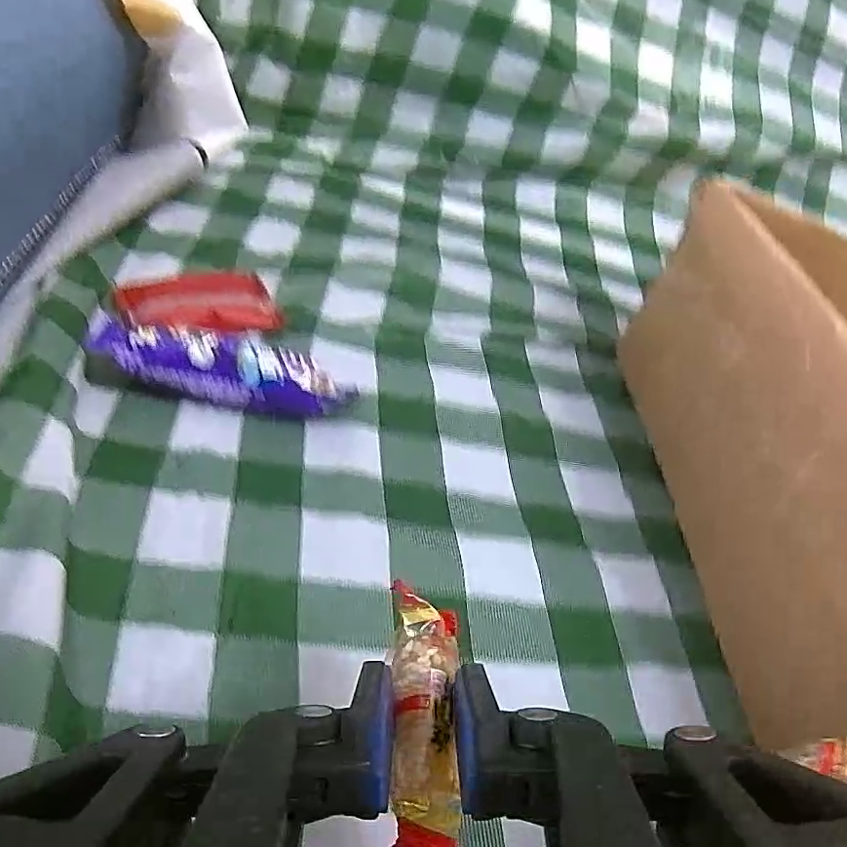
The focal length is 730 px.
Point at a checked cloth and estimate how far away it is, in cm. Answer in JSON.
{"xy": [491, 66], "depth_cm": 48.5}
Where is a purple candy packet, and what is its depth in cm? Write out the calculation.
Location: (231, 370)
Endpoints: (213, 404), (225, 335)
Size in the image = sqrt((225 - 213)**2 + (404 - 335)**2) = 70 px
Physical size ~ 3.0 cm
Depth = focal length * physical size / size in the image = 730 * 3.0 / 70 = 31.3 cm
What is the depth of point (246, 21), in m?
0.440
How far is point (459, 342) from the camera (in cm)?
39.4
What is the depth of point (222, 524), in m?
0.257
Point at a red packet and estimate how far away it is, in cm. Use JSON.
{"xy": [193, 300], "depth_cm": 33.0}
